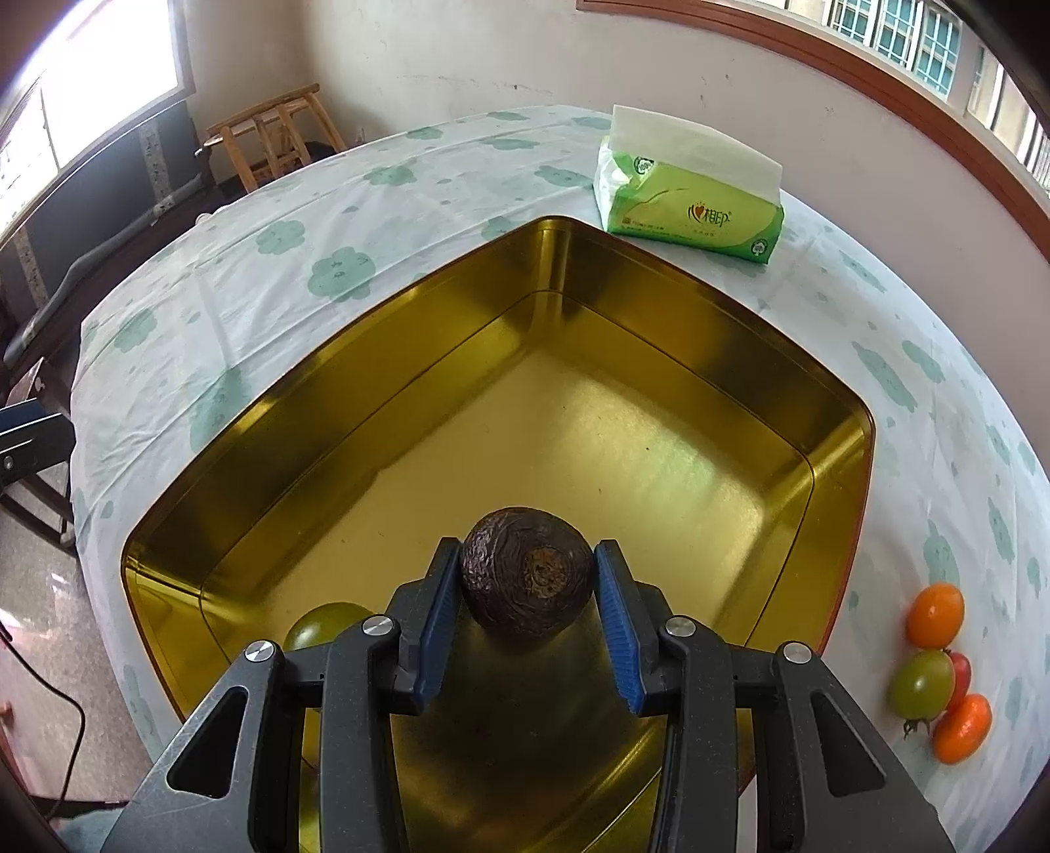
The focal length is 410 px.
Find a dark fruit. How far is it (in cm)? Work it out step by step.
Pixel: (526, 567)
Edge pixels: (464, 544), (585, 604)
Apparent size = sqrt((585 - 464)^2 + (604 - 544)^2) = 135 px
Real size: about 3.8 cm
Distance from the camera = focal length * real size / apparent size = 410 * 3.8 / 135 = 11.5 cm
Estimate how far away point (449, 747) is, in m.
0.103
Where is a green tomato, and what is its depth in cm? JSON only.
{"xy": [319, 626], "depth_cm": 9.5}
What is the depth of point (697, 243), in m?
0.244
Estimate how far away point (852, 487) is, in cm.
11.1
